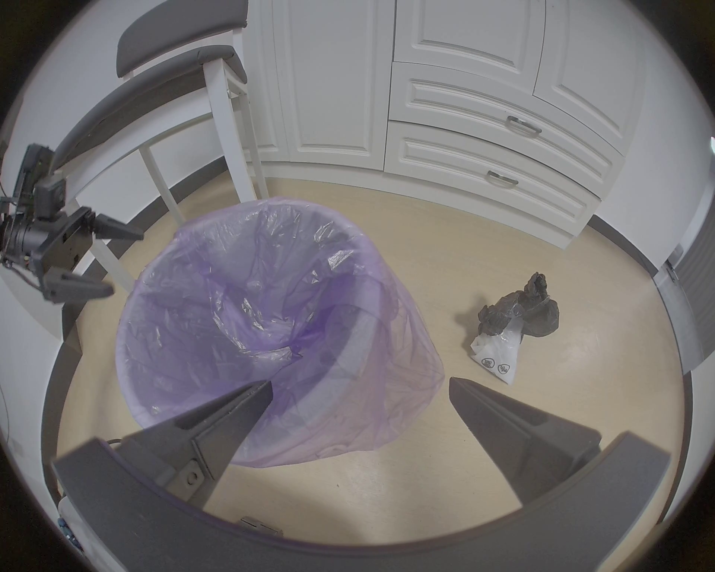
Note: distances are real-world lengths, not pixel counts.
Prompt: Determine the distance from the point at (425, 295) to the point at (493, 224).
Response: About 46.6 cm

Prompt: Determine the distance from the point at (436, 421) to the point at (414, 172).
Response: About 69.9 cm

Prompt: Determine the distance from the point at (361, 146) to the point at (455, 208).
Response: About 41.0 cm

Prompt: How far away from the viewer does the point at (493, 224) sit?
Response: About 59.9 cm

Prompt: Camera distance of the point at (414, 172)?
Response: About 59.3 cm

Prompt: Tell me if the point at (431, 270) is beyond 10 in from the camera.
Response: Yes

